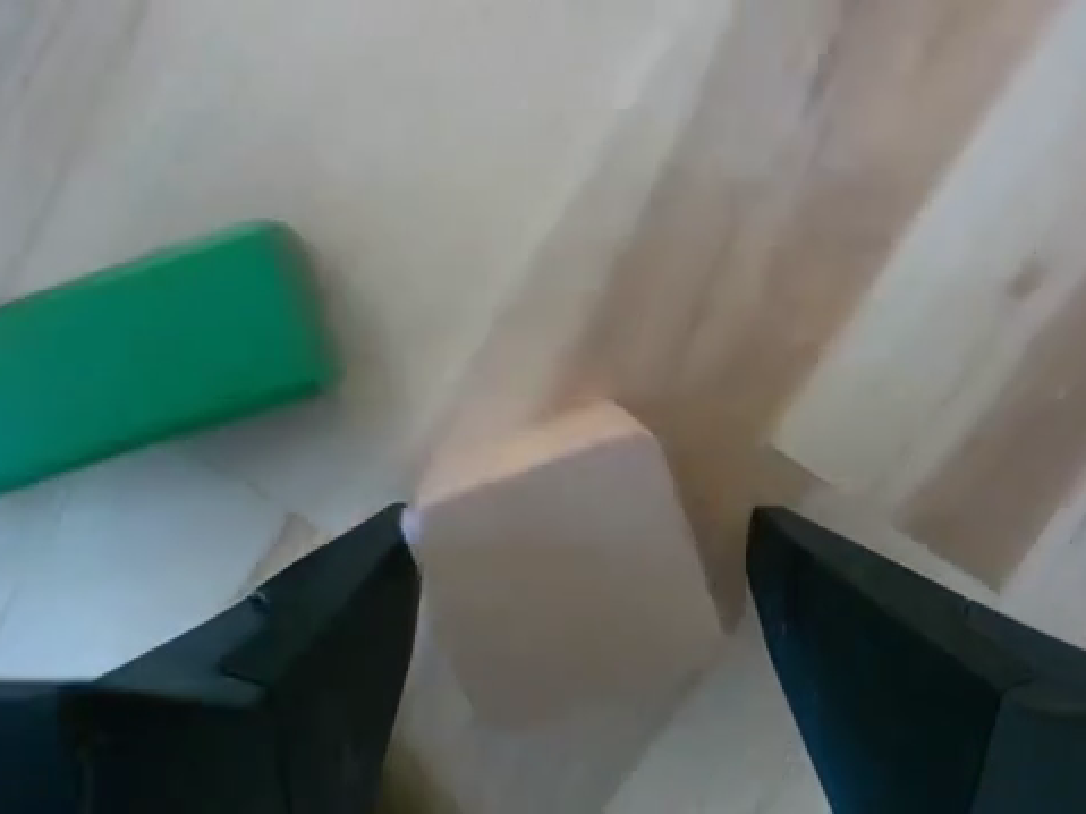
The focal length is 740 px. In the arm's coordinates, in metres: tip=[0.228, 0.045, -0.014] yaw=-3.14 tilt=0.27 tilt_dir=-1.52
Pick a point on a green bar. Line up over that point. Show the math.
Green bar: pixel (53, 379)
Spot straight below the gripper: (600, 542)
Error right in the picture: about -0.074 m
Error up in the picture: about 0.024 m
Picture right, in the arm's axes = (cos(yaw), sin(yaw)) = (cos(-3.14), sin(-3.14)) = (-1.000, -0.002)
Picture up, in the arm's axes = (-sin(yaw), cos(yaw)) = (0.002, -1.000)
Move = error right * picture right + error up * picture up = -0.074 * (-1.000, -0.002) + 0.024 * (0.002, -1.000) = (0.074, -0.024) m
Target = tip + move = (0.228, 0.045) + (0.074, -0.024) = (0.302, 0.021) m
Distance to move = sqrt(0.074^2 + (-0.024)^2) = 0.078 m
Already lined up (within 0.02 m)? 0.078 >= 0.02, so no
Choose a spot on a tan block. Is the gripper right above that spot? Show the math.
Tan block: pixel (563, 556)
Spot straight below the gripper: (600, 542)
Error right in the picture: about -0.006 m
Error up in the picture: about 0.002 m
Picture right, in the arm's axes = (cos(yaw), sin(yaw)) = (cos(-3.14), sin(-3.14)) = (-1.000, -0.002)
Picture up, in the arm's axes = (-sin(yaw), cos(yaw)) = (0.002, -1.000)
Move = error right * picture right + error up * picture up = -0.006 * (-1.000, -0.002) + 0.002 * (0.002, -1.000) = (0.006, -0.002) m
Target = tip + move = (0.228, 0.045) + (0.006, -0.002) = (0.234, 0.043) m
Distance to move = sqrt(0.006^2 + (-0.002)^2) = 0.006 m
Lined up (within 0.02 m)? 0.006 < 0.02, so yes
